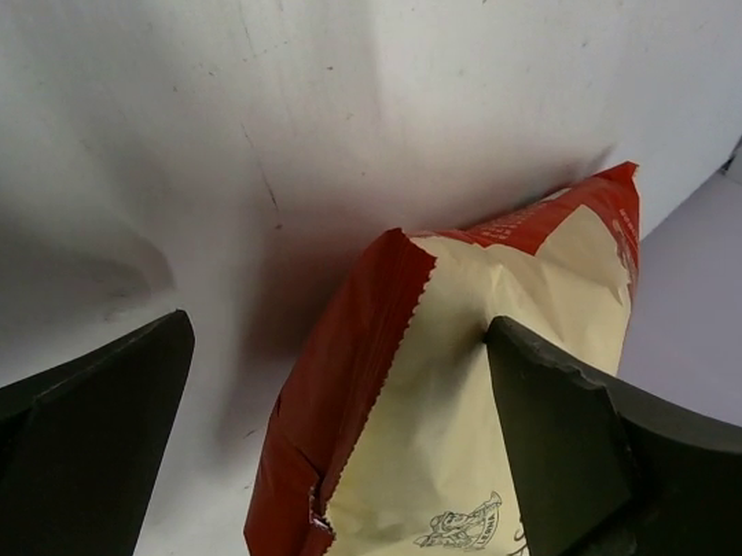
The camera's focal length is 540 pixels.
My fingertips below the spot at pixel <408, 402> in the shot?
No.
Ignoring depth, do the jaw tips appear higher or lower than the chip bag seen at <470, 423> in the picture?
The jaw tips are higher in the picture.
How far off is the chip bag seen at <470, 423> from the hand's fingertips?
I estimate 47 millimeters.
